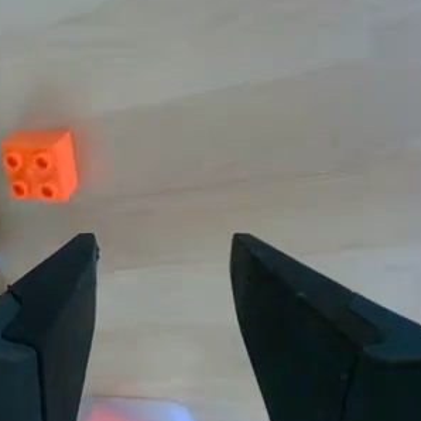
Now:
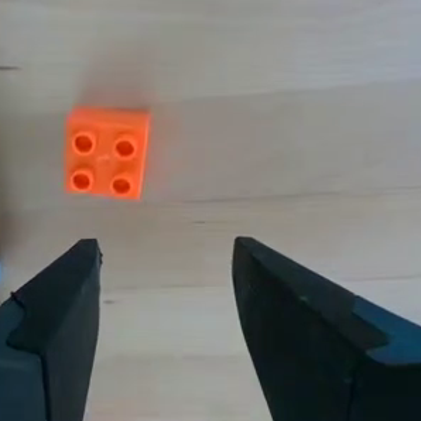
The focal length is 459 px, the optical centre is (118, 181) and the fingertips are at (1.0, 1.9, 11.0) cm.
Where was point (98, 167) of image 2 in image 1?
[27, 178]
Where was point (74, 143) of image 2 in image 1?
[6, 162]
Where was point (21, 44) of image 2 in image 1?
out of view
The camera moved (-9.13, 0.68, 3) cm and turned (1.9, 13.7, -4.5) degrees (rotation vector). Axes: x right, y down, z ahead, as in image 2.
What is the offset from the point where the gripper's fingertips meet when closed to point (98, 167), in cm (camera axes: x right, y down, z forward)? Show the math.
Same point in image 1: (27, 178)
Lens distortion: small
Corrected for the turn = (27, 178) rotated by (-1.9, -13.7, 4.5) degrees = (-95, 181)
Shift in x = -95 - 98 = -193 px
Pixels from centre = -95 - 118 = -213 px
Depth = (focal length * move right - pixels from centre * move ahead) / shift = (459 * (-9.13) - (-213) * 3) / (-193) = (-4190.67 - (-639)) / (-193) = -3551.67 / (-193) = 18.4 cm
Right of the camera = (x - centre x) * depth / focal length = (98 - 118) * 18.4 / 459 = -0.8 cm
Down from the camera = (y - centre y) * depth / focal length = (167 - 181) * 18.4 / 459 = -0.6 cm
Offset = (right, down, depth) - fingertips = (-0.8, -0.6, 18.4) - (1.0, 1.9, 11.0) = (-1.8, -2.5, 7.4) cm
Between the fingers? no
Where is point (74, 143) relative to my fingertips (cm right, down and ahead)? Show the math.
Same point in image 1: (6, 162)
Lens distortion: small
Corrected for the turn = (6, 162) rotated by (-1.9, -13.7, 4.5) degrees = (-118, 162)
Shift in x = -118 - 74 = -192 px
Pixels from centre = -118 - 118 = -236 px
Depth = (focal length * move right - pixels from centre * move ahead) / shift = (459 * (-9.13) - (-236) * 3) / (-192) = (-4190.67 - (-708)) / (-192) = -3482.67 / (-192) = 18.1 cm
Right of the camera = (x - centre x) * depth / focal length = (74 - 118) * 18.1 / 459 = -1.7 cm
Down from the camera = (y - centre y) * depth / focal length = (143 - 181) * 18.1 / 459 = -1.5 cm
Offset = (right, down, depth) - fingertips = (-1.7, -1.5, 18.1) - (1.0, 1.9, 11.0) = (-2.7, -3.4, 7.1) cm
Between the fingers? no
